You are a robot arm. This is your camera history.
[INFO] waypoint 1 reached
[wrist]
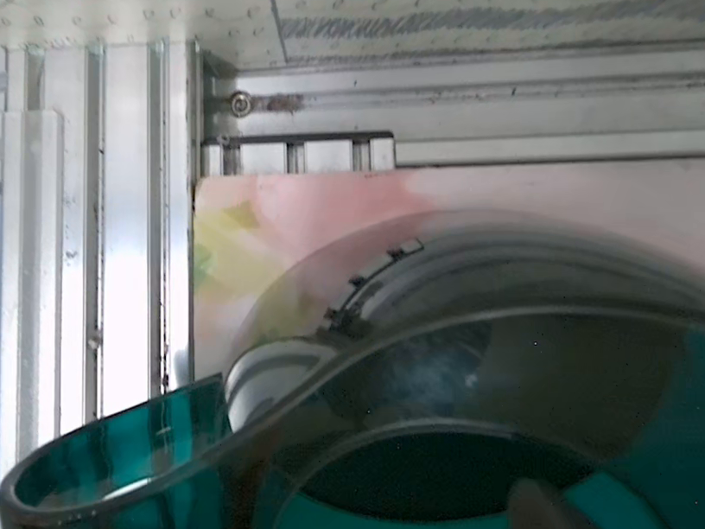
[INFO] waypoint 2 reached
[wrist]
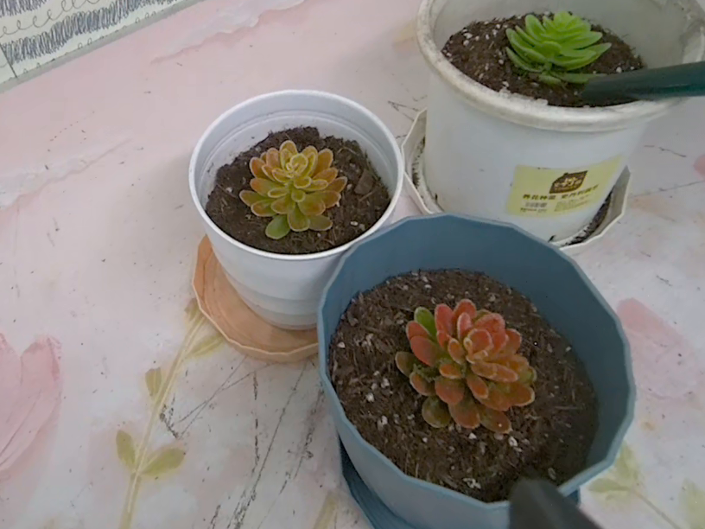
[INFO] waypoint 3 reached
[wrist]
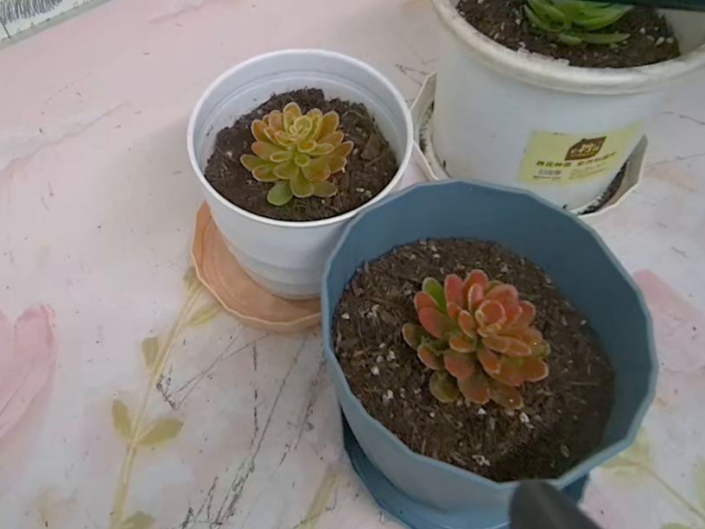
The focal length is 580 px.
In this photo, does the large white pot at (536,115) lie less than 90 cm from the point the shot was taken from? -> Yes.
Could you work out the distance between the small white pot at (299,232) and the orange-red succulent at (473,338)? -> Roughly 9.4 cm.
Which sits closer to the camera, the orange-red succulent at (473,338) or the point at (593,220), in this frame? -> Looks like the orange-red succulent at (473,338).
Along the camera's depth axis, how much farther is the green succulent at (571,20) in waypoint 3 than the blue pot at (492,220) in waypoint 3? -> My estimate is 5.7 cm.
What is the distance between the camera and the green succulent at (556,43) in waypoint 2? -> Somewhere near 40.1 cm.
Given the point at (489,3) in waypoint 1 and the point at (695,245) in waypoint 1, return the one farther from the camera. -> The point at (695,245) in waypoint 1 is further.
